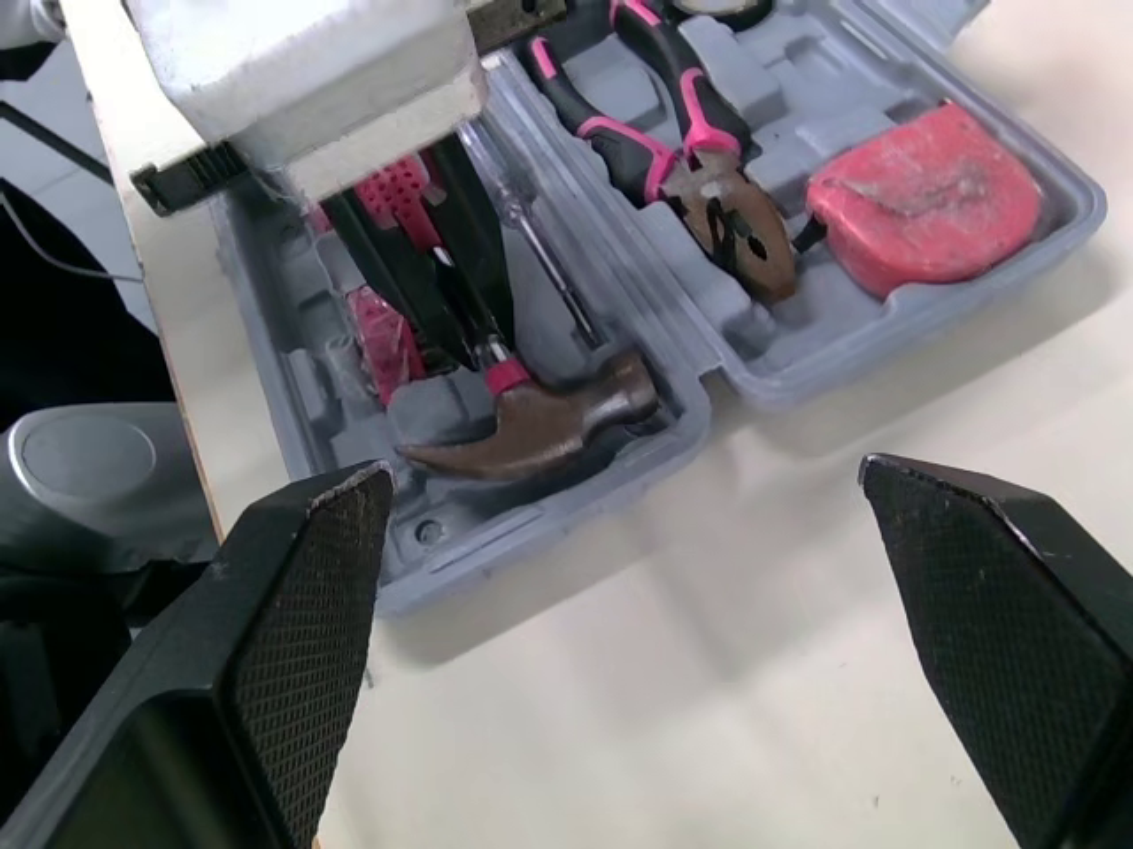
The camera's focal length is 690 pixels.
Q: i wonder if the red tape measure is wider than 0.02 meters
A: Yes.
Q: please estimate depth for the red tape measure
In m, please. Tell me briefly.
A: 0.207 meters or so.
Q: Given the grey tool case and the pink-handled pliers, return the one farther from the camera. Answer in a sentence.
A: The pink-handled pliers are more distant.
